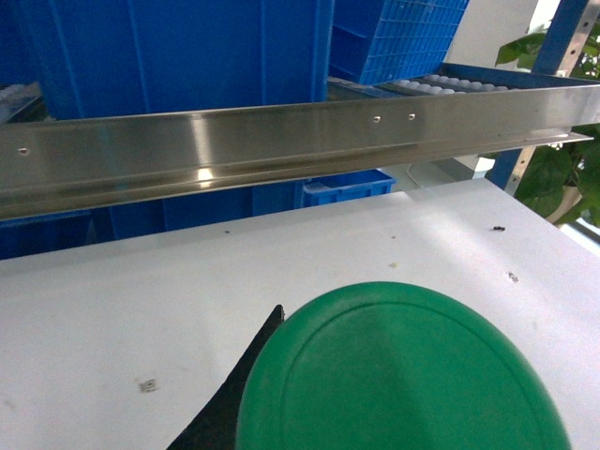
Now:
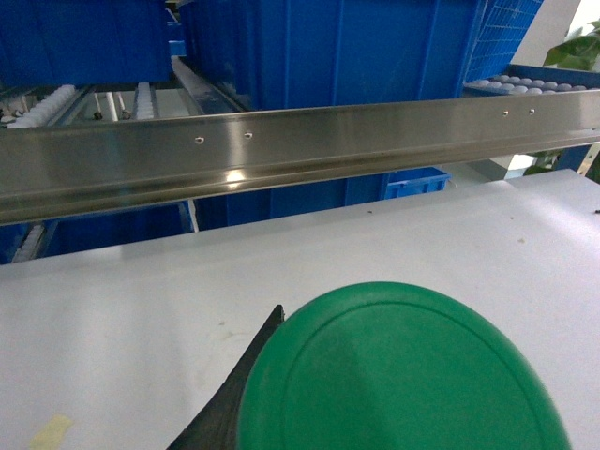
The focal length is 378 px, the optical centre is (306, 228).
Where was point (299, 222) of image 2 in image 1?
[139, 243]
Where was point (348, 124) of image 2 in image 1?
[161, 134]
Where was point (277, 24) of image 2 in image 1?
[41, 15]
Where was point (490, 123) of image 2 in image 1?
[359, 131]
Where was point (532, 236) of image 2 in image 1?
[409, 259]
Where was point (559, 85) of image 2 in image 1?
[483, 85]
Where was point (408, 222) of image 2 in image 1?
[268, 243]
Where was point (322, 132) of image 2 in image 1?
[129, 144]
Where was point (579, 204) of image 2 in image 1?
[479, 220]
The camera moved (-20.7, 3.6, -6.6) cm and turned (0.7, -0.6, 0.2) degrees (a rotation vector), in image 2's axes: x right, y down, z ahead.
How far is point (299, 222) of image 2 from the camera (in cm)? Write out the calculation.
In image 1: (139, 243)
Lens distortion: small
Without the rotation = (139, 243) rotated by (-0.7, 0.6, -0.2) degrees = (144, 248)
Parallax in x = 144 - 299 = -155 px
Pixels from centre = 144 - 306 = -162 px
Depth = (focal length * move right - pixels from centre * move ahead) / parallax = (378 * (-20.7) - (-162) * (-6.6)) / (-155) = (-7824.6 - 1069.2) / (-155) = -8893.8 / (-155) = 57.4 cm
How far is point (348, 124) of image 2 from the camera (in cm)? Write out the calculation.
In image 1: (161, 134)
Lens distortion: small
Without the rotation = (161, 134) rotated by (-0.7, 0.6, -0.2) degrees = (166, 140)
Parallax in x = 166 - 348 = -182 px
Pixels from centre = 166 - 306 = -140 px
Depth = (focal length * move right - pixels from centre * move ahead) / parallax = (378 * (-20.7) - (-140) * (-6.6)) / (-182) = (-7824.6 - 924) / (-182) = -8748.6 / (-182) = 48.1 cm
